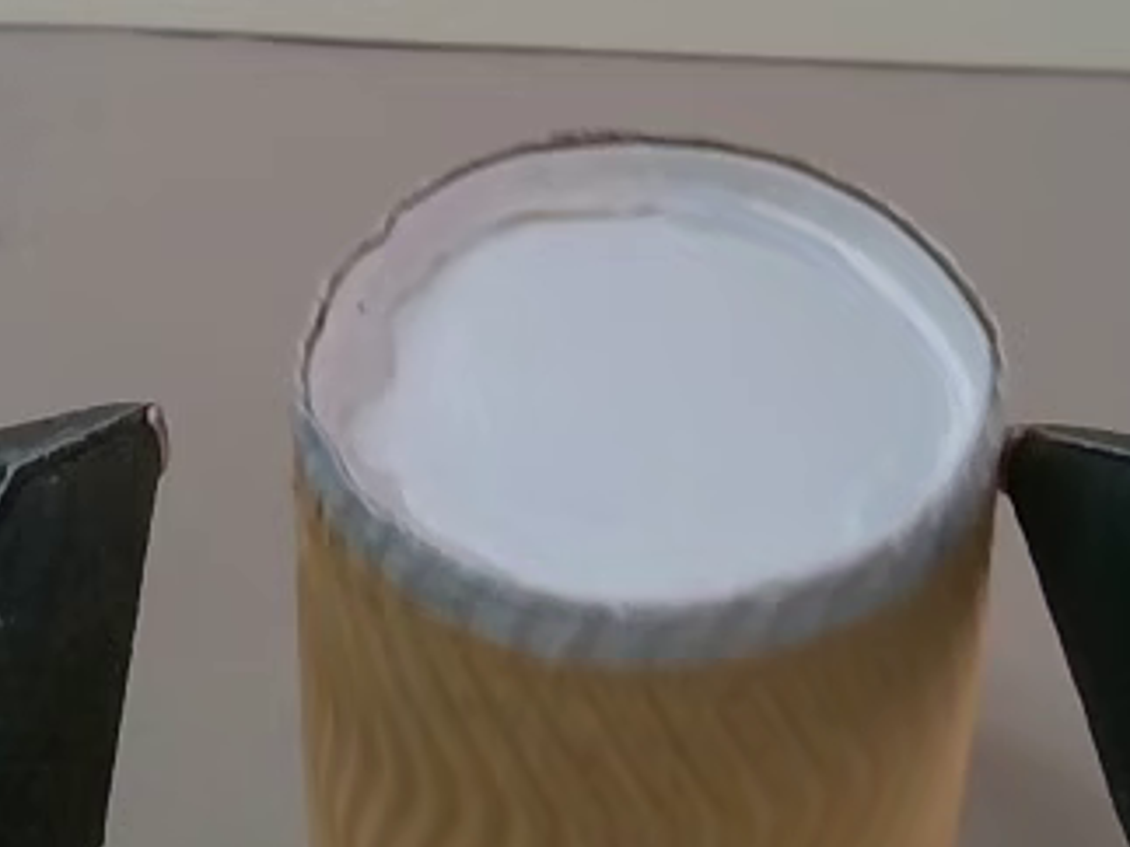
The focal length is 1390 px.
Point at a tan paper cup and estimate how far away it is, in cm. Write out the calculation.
Position in the image: (648, 404)
Edges: (302, 593), (981, 593)
Size in the image = 981 - 302 = 679 px
Physical size ≈ 4.6 cm
Depth = focal length · physical size / size in the image = 1390 · 4.6 / 679 = 9.4 cm
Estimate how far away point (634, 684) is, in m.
0.082
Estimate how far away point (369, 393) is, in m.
0.094
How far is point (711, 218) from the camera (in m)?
0.111
